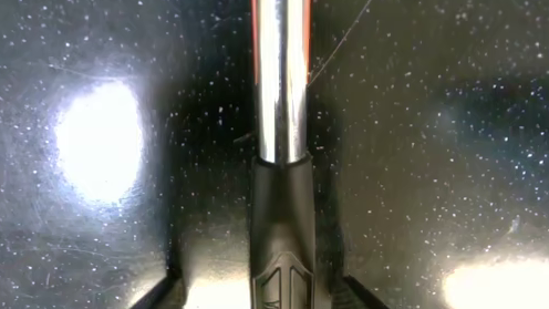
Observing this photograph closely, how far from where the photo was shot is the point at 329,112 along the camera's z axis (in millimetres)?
83

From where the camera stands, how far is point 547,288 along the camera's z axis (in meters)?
0.105

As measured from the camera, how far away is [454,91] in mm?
84

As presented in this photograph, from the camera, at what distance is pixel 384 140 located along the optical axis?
8.6cm

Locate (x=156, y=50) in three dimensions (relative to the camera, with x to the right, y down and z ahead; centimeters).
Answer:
(-2.4, -2.2, 7.5)

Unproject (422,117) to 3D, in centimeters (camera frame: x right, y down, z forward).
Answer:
(3.4, -0.8, 8.5)

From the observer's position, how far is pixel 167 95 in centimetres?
7.8

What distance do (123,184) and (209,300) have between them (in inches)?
1.56

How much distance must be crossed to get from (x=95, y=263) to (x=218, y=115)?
51 millimetres

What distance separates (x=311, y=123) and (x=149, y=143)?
37 millimetres

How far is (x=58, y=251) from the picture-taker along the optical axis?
8.8cm

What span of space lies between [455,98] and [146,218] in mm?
78

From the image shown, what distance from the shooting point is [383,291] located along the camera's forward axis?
101mm

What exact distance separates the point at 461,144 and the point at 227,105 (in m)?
0.056

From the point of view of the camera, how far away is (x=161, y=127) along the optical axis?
3.17 inches

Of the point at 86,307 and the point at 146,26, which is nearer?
the point at 146,26

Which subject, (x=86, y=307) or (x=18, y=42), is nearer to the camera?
(x=18, y=42)

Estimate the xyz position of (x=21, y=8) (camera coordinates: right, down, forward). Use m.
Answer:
(-0.050, -0.029, 0.070)

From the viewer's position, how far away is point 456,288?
0.103 metres

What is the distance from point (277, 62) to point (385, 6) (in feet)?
0.083
